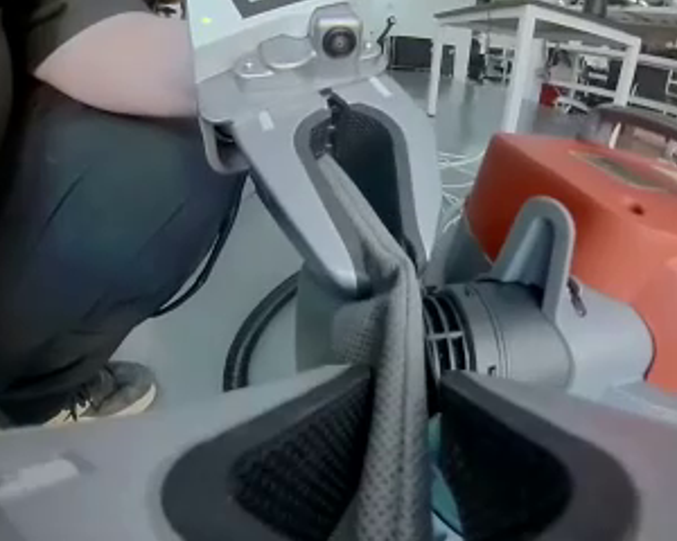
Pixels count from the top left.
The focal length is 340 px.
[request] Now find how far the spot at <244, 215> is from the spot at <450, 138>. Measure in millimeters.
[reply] 1128 millimeters
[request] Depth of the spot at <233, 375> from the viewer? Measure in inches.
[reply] 18.5 inches
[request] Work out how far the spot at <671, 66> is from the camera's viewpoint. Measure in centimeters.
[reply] 130.2 centimeters
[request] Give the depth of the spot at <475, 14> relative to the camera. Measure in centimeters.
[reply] 123.2 centimeters
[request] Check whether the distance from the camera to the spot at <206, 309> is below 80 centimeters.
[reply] Yep
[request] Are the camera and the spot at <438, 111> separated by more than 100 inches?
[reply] Nope
